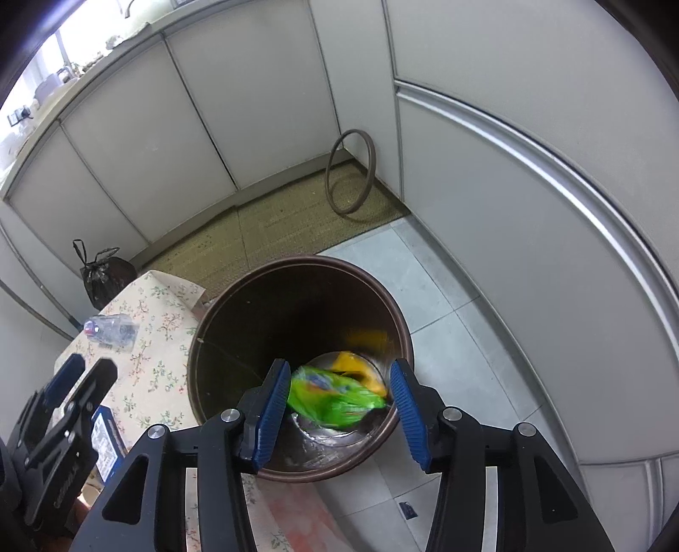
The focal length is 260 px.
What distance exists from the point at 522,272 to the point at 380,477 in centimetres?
42.9

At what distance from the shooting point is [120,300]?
1.330ft

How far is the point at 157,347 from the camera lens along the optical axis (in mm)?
327

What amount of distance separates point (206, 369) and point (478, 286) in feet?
1.589

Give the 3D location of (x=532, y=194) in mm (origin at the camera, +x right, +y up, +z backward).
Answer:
(232, 126, -237)

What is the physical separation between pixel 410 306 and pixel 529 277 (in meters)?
0.294

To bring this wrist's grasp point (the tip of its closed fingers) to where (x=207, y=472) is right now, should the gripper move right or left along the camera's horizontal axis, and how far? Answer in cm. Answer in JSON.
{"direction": "left", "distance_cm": 3.5}

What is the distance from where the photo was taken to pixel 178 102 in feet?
1.539

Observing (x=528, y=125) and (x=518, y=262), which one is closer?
(x=528, y=125)

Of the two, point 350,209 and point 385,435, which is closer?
point 385,435

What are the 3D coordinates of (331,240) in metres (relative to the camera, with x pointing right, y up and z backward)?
(-0.027, 0.159, -0.711)

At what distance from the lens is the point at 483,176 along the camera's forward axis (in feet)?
1.011

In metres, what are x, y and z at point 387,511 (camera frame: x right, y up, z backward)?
(0.086, -0.397, -0.364)

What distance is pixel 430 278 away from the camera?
1.968ft

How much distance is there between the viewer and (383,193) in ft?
2.546

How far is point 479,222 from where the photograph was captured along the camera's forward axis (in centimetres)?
37.4

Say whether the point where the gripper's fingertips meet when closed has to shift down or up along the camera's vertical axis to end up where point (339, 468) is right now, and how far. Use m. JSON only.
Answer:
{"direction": "down", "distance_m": 0.112}

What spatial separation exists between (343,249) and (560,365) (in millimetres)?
572

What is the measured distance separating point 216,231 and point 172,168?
28.6cm

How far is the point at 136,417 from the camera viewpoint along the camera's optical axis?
272mm

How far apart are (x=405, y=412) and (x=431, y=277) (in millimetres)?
552

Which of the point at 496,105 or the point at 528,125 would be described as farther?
the point at 496,105

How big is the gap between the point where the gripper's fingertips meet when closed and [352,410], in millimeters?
295

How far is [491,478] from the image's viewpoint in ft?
1.084

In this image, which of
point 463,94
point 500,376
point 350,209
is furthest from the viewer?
point 350,209

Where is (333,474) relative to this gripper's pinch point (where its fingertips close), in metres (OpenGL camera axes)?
(-0.008, -0.118, -0.063)

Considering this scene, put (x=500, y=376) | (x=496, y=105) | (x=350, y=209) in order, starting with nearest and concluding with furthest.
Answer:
(x=496, y=105) < (x=500, y=376) < (x=350, y=209)
